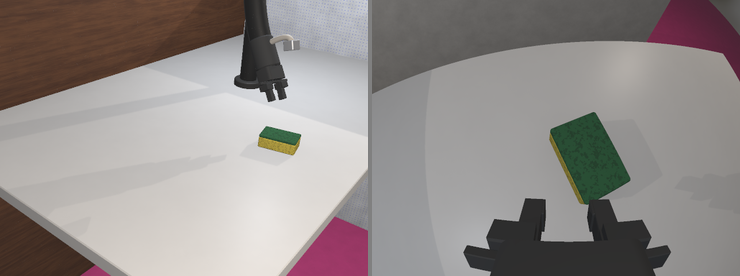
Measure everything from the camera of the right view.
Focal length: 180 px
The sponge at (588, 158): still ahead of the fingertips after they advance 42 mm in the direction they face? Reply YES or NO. YES
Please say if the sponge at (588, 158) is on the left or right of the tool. Right
